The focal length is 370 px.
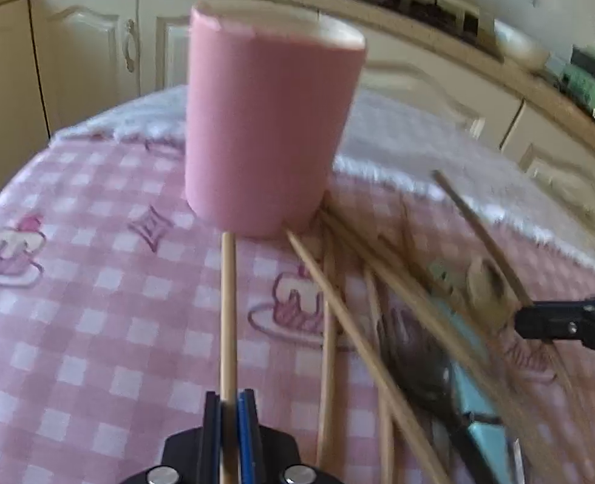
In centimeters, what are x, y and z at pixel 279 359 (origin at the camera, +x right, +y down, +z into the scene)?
(-0.7, 4.9, 15.2)

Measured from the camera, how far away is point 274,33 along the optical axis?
12.7 cm

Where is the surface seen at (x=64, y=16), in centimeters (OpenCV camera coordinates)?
(-56.0, -64.1, 72.2)

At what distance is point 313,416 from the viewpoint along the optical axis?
0.450ft

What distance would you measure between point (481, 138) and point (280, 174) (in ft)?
2.084

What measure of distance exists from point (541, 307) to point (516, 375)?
40mm

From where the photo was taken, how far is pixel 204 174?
0.600 feet

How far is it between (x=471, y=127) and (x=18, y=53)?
1.149 m

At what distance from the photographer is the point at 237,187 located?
178mm

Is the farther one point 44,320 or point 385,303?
point 385,303

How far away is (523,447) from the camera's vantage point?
14.1 cm

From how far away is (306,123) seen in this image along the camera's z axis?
158 millimetres

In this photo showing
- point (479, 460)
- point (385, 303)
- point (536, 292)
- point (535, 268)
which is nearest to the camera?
point (479, 460)

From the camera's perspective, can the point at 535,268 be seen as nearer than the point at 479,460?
No

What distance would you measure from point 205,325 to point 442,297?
0.428 feet

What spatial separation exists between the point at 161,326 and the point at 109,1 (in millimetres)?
902

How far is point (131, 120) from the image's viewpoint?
0.838ft

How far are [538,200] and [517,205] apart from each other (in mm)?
63

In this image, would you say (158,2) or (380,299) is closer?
(380,299)

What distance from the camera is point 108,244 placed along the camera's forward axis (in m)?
0.173

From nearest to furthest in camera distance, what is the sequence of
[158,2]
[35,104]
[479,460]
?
[479,460]
[158,2]
[35,104]

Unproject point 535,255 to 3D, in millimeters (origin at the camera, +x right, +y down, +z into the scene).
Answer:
(204, 1, 273)

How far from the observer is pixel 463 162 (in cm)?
34.4
